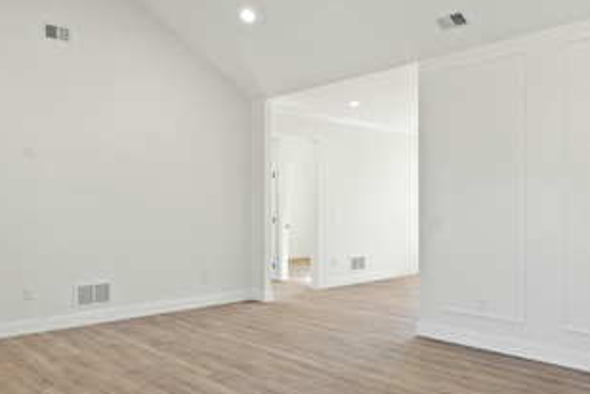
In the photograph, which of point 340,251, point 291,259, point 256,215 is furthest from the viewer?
point 291,259

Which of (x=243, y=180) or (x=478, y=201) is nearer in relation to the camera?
(x=478, y=201)

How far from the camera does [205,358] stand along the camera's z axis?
4726 millimetres

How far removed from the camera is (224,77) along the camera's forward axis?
23.7 feet

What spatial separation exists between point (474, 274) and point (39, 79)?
4667mm

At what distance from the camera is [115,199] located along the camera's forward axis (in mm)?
6281

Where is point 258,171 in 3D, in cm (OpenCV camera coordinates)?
(-47, -33, 742)

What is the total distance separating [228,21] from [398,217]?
5.19 meters

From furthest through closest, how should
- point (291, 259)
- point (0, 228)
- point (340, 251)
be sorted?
point (291, 259) > point (340, 251) > point (0, 228)

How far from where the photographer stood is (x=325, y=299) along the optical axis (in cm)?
767

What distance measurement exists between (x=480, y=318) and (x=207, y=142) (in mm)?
3860

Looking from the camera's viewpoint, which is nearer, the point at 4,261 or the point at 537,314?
the point at 537,314

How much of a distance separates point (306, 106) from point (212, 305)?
3177 millimetres

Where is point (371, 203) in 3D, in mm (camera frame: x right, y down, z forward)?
(1299, 117, 9562)

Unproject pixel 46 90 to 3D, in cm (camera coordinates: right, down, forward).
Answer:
(-254, -108, 582)

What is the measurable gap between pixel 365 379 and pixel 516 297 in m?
1.59

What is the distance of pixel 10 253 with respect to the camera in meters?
5.55

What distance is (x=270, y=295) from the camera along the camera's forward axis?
745 cm

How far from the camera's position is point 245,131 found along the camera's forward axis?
7.47m

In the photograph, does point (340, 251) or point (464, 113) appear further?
point (340, 251)

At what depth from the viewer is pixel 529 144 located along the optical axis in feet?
15.5

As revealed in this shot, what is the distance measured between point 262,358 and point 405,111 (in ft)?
17.5

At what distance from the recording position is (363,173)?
9.48 metres
